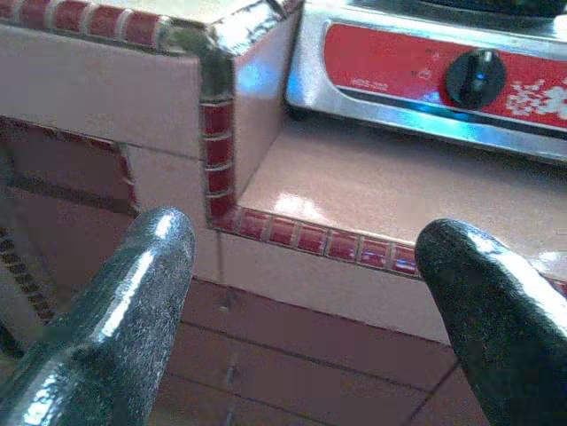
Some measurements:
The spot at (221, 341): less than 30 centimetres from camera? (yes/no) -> No.
